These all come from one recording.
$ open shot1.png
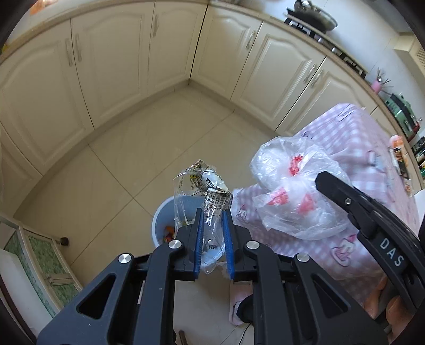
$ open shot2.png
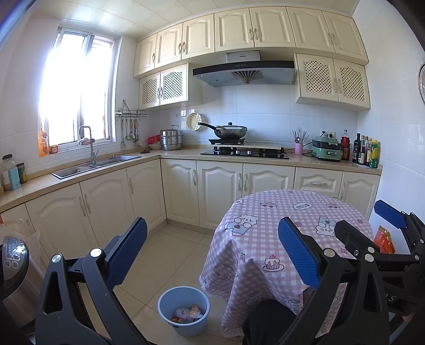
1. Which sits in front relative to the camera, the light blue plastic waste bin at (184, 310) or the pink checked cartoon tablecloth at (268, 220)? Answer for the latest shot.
pink checked cartoon tablecloth
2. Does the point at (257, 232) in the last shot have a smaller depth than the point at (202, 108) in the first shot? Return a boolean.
true
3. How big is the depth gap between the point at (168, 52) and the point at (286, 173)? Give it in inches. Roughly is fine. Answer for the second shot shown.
10
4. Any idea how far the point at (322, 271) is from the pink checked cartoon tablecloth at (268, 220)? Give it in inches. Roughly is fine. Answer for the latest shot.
19
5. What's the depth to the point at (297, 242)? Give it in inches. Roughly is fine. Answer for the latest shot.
3
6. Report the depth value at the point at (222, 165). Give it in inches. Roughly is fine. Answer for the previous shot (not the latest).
38
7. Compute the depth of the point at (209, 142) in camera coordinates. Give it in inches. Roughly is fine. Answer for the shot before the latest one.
40
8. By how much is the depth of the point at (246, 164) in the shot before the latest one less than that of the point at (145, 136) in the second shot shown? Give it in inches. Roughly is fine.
41
